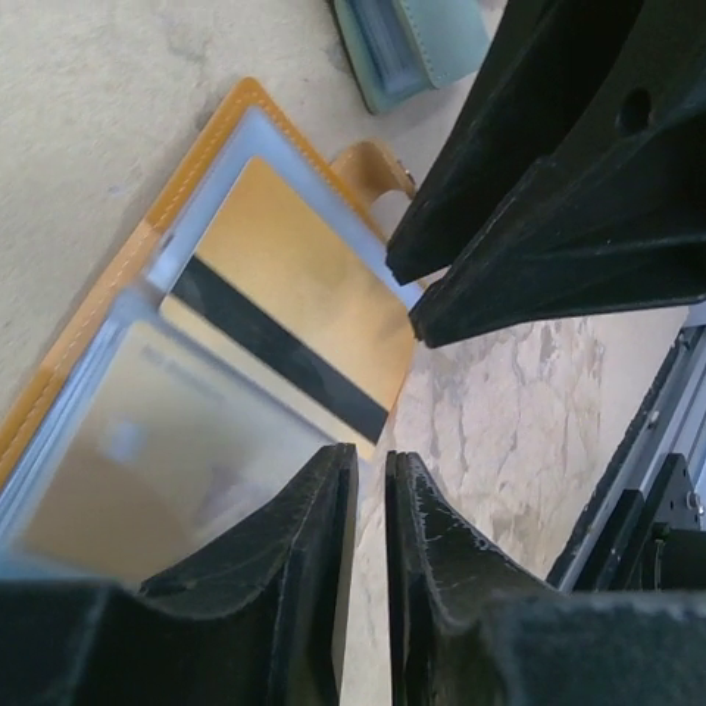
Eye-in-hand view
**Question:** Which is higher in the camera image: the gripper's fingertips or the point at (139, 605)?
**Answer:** the gripper's fingertips

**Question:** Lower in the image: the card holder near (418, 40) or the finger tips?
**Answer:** the finger tips

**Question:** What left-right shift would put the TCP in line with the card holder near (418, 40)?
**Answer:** 1.3 cm right

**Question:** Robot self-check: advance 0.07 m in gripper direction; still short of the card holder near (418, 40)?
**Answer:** yes

